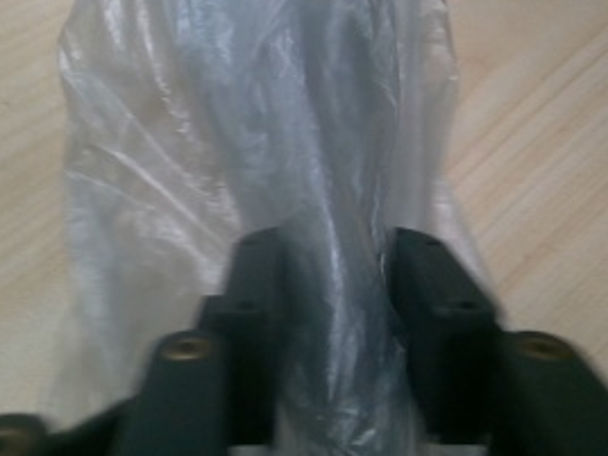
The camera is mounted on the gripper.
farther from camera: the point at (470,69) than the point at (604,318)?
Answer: yes
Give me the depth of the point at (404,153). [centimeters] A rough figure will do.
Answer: 12 cm
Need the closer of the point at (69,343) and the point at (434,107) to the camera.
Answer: the point at (69,343)
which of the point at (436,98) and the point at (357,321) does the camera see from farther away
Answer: the point at (436,98)
